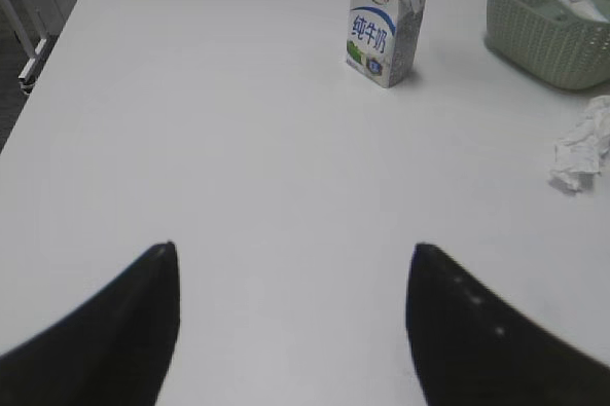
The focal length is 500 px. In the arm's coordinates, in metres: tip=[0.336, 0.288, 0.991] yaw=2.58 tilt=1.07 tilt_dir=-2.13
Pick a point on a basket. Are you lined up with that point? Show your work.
Basket: pixel (561, 46)
Going straight down, the gripper lands: below the image
Offset right in the image ≈ 0.249 m
Offset up in the image ≈ 0.323 m
Image right, in the arm's axes = (cos(yaw), sin(yaw)) = (cos(2.58), sin(2.58)) = (-0.846, 0.533)
Image up, in the arm's axes = (-sin(yaw), cos(yaw)) = (-0.533, -0.846)
Move = offset right × image right + offset up × image up = 0.249 × (-0.846, 0.533) + 0.323 × (-0.533, -0.846) = (-0.383, -0.141) m
Target = tip + move = (0.336, 0.288) + (-0.383, -0.141) = (-0.047, 0.147) m
Distance to move = √((-0.383)² + (-0.141)²) = 0.408 m
Lined up (within 0.02 m)? 0.408 ≥ 0.02, so no
